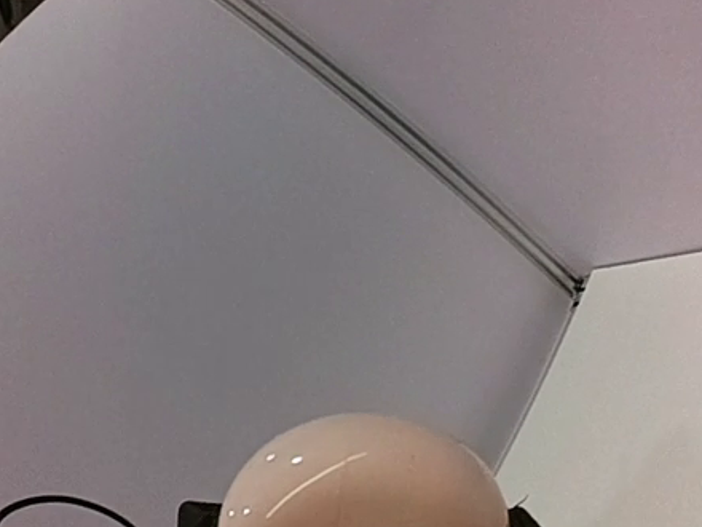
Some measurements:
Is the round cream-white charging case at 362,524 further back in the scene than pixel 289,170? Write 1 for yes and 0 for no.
0

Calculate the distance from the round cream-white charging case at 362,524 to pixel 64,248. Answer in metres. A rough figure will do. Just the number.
0.65

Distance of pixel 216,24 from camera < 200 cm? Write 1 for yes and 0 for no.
1

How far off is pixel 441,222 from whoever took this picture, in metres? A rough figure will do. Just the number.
0.83

